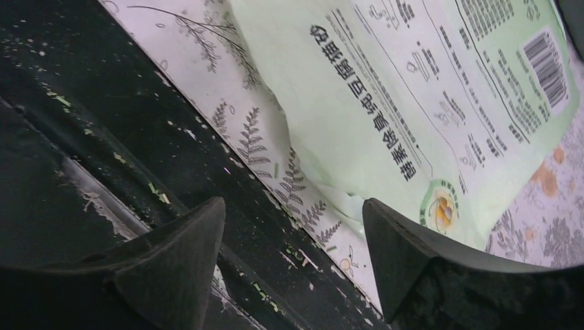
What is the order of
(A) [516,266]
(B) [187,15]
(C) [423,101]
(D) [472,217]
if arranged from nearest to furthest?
(A) [516,266]
(B) [187,15]
(C) [423,101]
(D) [472,217]

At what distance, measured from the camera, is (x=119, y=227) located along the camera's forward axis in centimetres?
14.7

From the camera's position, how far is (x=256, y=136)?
183mm

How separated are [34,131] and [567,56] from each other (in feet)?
1.28

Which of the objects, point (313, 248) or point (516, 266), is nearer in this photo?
point (516, 266)

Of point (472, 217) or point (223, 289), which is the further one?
point (472, 217)

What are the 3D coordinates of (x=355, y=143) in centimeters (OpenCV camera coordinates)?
(3.9, -1.3, 18.1)

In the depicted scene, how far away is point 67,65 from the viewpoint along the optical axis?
142 millimetres

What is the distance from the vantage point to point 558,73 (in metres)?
0.26

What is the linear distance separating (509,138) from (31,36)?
1.087ft

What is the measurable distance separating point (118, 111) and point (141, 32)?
44 mm

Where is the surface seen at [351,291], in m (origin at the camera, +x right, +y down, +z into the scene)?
(0.042, 0.089, 0.208)

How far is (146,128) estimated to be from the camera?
0.16 m

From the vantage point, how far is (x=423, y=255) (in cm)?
8.0

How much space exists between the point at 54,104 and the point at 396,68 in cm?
20.8

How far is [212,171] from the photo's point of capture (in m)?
0.17

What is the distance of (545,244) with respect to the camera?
31.8 centimetres

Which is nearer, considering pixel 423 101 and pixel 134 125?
pixel 134 125

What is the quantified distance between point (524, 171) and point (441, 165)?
97 mm

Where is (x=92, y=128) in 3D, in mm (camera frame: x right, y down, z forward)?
(-98, -18, 147)

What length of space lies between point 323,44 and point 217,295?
0.518ft

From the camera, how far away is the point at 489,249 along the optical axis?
0.908ft

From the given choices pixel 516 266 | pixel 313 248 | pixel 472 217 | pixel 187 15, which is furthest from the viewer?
pixel 472 217
